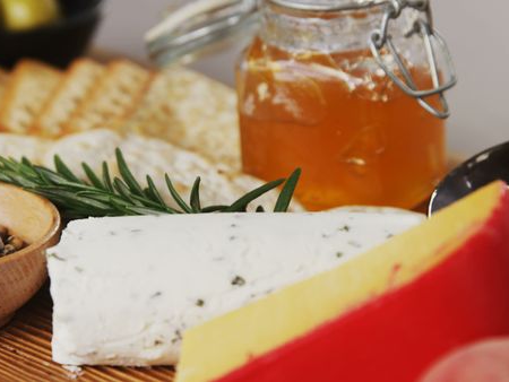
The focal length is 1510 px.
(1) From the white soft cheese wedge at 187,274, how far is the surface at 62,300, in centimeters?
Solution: Around 3.8 centimeters, point to point.
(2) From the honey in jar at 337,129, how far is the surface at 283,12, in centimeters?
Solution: Around 4.6 centimeters, point to point.
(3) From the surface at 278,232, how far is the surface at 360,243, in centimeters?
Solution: Around 2.5 centimeters, point to point.
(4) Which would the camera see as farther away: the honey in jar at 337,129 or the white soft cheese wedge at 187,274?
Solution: The honey in jar lies farther out.
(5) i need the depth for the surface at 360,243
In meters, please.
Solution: The camera is 0.449 meters from the surface at 360,243.
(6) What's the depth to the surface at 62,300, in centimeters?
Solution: 45.0 centimeters, roughly.
